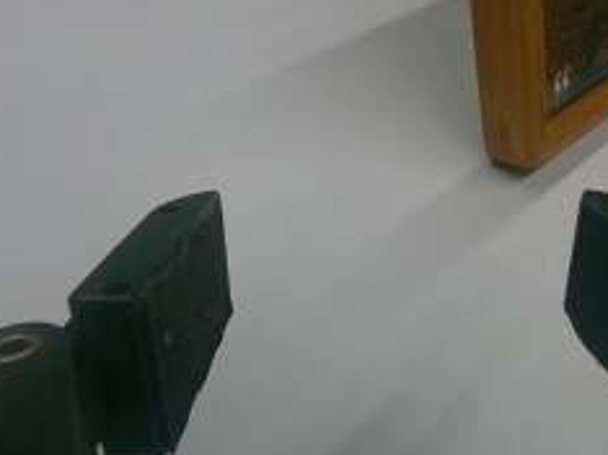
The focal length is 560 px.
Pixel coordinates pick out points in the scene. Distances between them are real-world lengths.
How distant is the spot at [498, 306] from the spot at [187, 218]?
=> Somewhere around 108 millimetres.
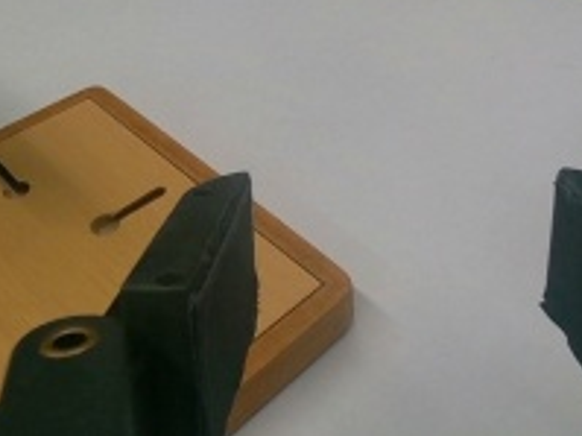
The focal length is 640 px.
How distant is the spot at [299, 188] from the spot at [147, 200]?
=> Somewhere around 63 millimetres.
